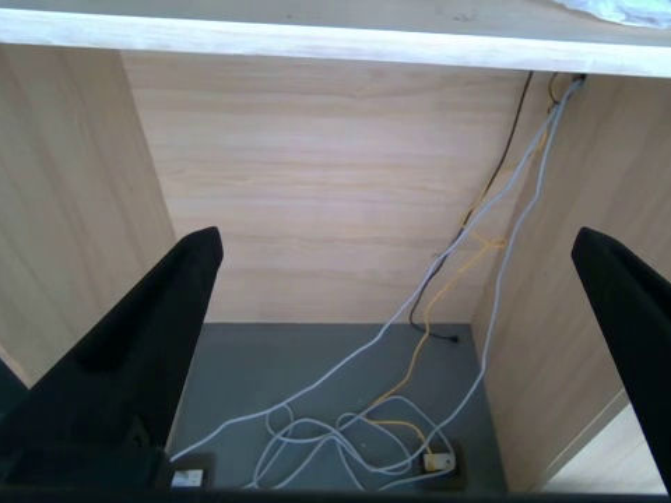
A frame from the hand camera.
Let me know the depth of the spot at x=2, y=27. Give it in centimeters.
27.4
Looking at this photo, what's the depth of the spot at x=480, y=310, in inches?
46.4
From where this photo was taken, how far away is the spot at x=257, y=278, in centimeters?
114.3
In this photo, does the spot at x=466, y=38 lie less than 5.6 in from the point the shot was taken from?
No
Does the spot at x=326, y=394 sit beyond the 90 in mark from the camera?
No
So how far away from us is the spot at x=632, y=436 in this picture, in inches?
26.8
